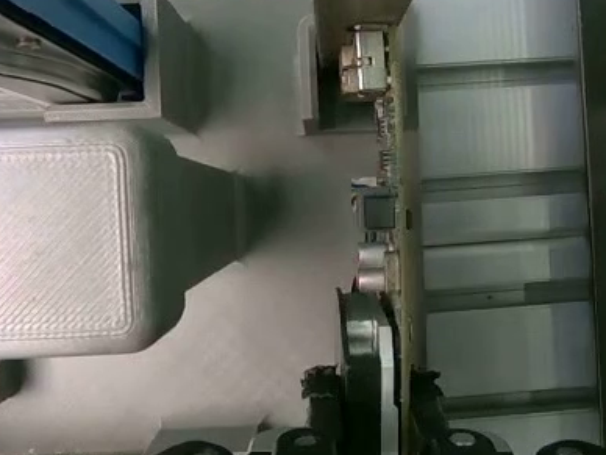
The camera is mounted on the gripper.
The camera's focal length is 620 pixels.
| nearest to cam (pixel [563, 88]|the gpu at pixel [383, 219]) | gpu at pixel [383, 219] |
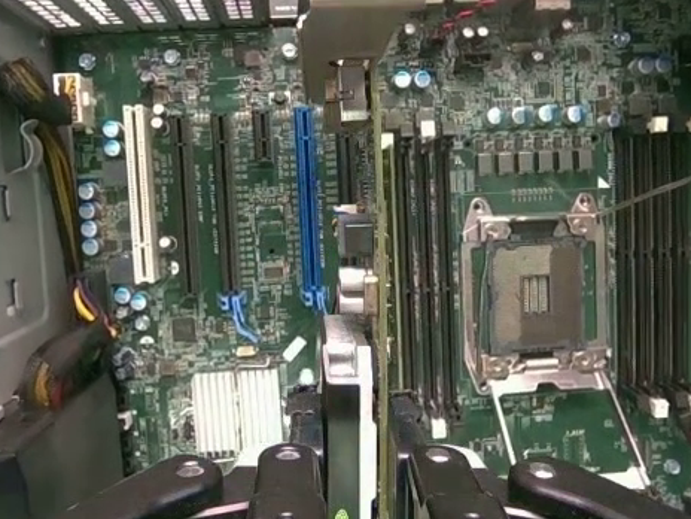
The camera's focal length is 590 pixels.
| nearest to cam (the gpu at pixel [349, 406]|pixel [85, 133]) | gpu at pixel [349, 406] |
